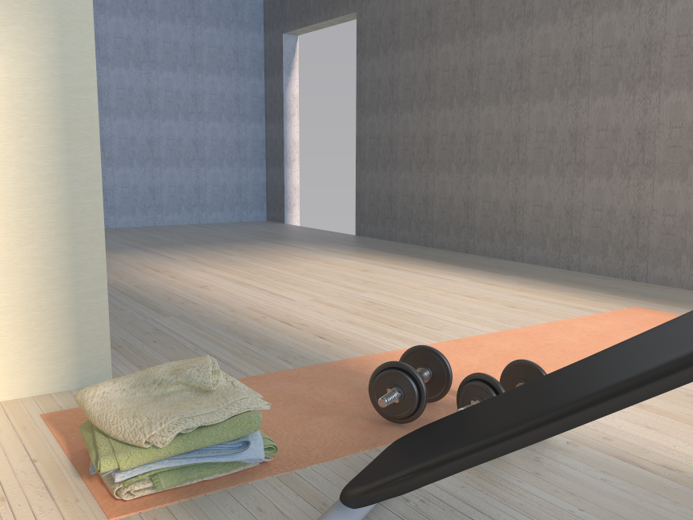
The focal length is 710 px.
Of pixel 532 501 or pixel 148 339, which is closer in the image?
pixel 532 501

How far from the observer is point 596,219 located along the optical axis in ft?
14.8

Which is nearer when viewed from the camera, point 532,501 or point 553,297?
point 532,501

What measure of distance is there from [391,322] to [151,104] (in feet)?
17.2

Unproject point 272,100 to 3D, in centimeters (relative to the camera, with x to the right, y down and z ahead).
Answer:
(-83, -179, 806)

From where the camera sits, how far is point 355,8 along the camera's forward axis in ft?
21.6

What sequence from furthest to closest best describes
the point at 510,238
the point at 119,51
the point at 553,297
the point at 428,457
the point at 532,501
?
the point at 119,51 → the point at 510,238 → the point at 553,297 → the point at 532,501 → the point at 428,457

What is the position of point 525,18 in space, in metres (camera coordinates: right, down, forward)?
(1.23, -1.65, 4.88)

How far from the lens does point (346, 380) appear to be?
233cm

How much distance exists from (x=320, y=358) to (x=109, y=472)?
116cm

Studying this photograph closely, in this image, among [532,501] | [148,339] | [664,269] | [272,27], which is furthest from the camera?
[272,27]

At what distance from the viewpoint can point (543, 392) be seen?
4.09 ft

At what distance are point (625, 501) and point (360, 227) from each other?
535cm

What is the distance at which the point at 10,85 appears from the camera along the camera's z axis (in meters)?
2.06

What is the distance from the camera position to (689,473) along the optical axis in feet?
5.39

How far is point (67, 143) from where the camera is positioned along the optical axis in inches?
85.2

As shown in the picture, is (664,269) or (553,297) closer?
(553,297)

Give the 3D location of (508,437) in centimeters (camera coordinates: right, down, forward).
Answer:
(26, 28, 112)

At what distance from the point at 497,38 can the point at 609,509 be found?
4250 mm

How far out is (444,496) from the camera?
1.53 metres

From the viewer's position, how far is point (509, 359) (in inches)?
102

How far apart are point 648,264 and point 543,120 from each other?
4.05 ft

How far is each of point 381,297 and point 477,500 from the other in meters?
2.27
